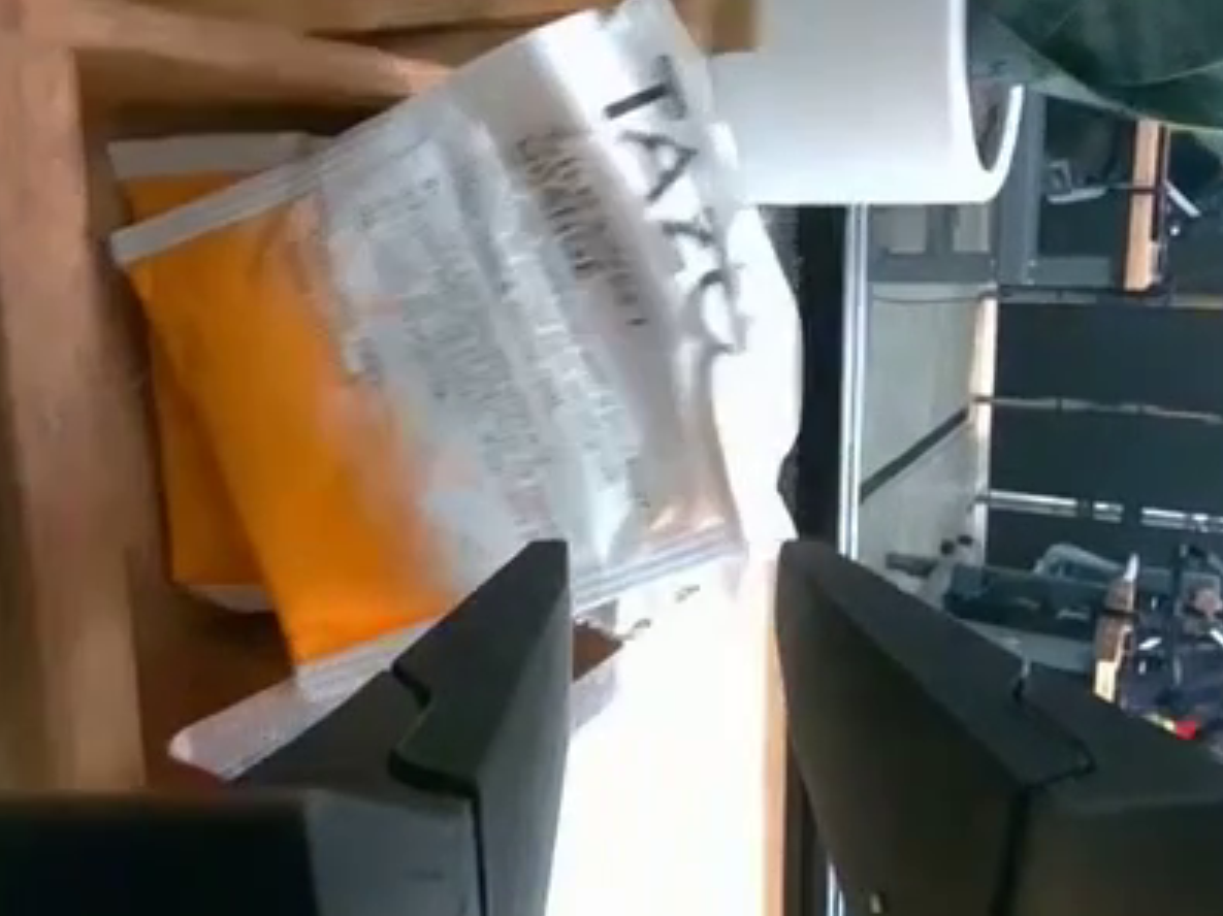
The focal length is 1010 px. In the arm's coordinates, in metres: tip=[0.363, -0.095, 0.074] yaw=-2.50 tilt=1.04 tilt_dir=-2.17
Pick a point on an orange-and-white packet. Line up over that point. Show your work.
Orange-and-white packet: pixel (422, 341)
Going straight down, the gripper lands at: (466, 545)
Offset right in the image ~ -0.007 m
Offset up in the image ~ 0.025 m
Image right, in the arm's axes = (cos(yaw), sin(yaw)) = (cos(-2.50), sin(-2.50)) = (-0.801, -0.598)
Image up, in the arm's axes = (-sin(yaw), cos(yaw)) = (0.598, -0.801)
Move = offset right * image right + offset up * image up = -0.007 * (-0.801, -0.598) + 0.025 * (0.598, -0.801) = (0.021, -0.016) m
New position = tip + move = (0.363, -0.095) + (0.021, -0.016) = (0.384, -0.111) m
Length of the move = sqrt(0.021**2 + (-0.016)**2) = 0.026 m
Lined up before moving (within 0.02 m)? 0.026 >= 0.02, so no
